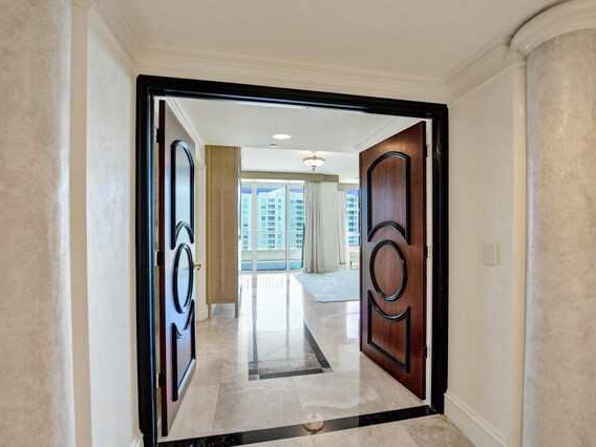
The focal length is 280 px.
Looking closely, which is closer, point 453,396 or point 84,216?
point 84,216

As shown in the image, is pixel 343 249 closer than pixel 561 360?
No

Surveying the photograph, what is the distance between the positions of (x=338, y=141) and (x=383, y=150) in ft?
2.49

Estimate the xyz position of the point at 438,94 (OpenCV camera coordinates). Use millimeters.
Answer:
(968, -886, 1868)

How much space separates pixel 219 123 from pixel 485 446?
3.10 metres

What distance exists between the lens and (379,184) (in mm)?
2538

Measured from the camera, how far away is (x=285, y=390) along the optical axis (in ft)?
7.32

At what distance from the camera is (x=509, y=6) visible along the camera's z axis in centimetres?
118

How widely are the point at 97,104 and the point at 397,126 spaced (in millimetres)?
2066

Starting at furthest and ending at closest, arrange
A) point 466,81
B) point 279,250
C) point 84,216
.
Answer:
point 279,250 → point 466,81 → point 84,216

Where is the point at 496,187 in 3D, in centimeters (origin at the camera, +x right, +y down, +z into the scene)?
(110, -20, 149)

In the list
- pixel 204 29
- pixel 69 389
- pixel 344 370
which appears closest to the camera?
pixel 69 389

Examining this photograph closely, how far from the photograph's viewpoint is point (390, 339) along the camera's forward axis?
2.39 meters

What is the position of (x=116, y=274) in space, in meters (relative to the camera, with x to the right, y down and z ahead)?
(-0.85, 0.24, 1.34)

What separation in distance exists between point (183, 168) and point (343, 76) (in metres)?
1.33

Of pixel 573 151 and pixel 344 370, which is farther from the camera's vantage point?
pixel 344 370

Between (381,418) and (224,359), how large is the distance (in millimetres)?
1580

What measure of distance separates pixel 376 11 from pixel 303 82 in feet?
1.91

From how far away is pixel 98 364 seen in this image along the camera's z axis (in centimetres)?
116

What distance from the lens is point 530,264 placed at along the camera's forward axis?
128 centimetres

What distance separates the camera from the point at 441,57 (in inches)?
62.2

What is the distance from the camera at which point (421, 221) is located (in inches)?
78.8

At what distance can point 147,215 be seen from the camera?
61.0 inches
